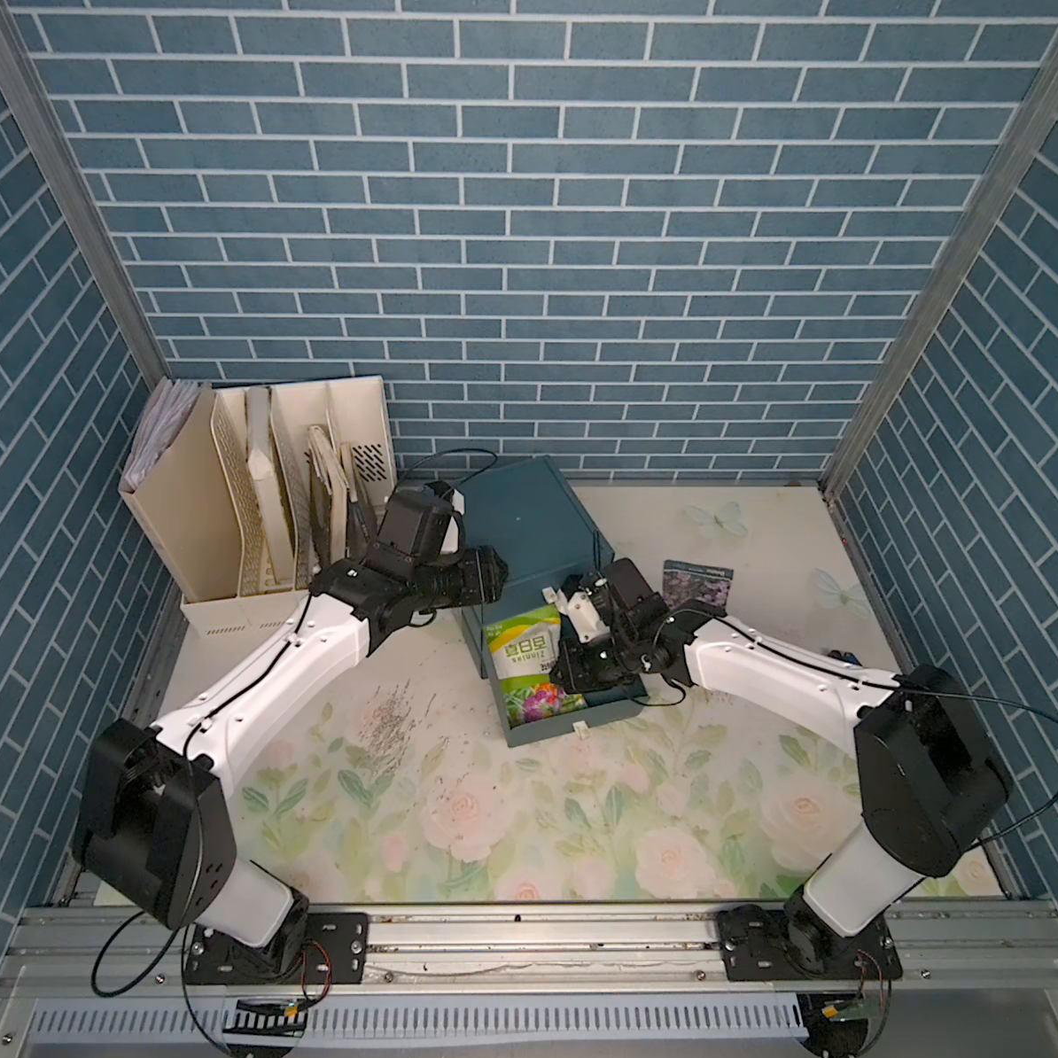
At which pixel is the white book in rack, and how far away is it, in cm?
(262, 460), 88.9 cm
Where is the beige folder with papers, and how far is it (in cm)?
(181, 487), 96.8 cm
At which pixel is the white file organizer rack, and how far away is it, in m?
(318, 471), 0.961 m
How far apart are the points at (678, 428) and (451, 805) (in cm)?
74.5
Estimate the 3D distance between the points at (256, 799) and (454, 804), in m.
0.263
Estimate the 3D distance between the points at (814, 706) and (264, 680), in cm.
43.1
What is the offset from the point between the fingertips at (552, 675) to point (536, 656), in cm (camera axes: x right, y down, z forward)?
-2.1, -2.4, 1.2
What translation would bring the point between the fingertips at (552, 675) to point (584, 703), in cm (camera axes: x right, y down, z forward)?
3.9, 2.9, -3.3
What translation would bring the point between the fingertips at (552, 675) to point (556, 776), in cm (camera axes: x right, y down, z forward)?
0.6, 13.8, 0.1
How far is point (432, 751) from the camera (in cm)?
90.9
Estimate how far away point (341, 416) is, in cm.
104.9
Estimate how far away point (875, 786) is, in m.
0.477
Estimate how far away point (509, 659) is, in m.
0.896
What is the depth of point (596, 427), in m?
1.173
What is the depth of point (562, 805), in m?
0.862
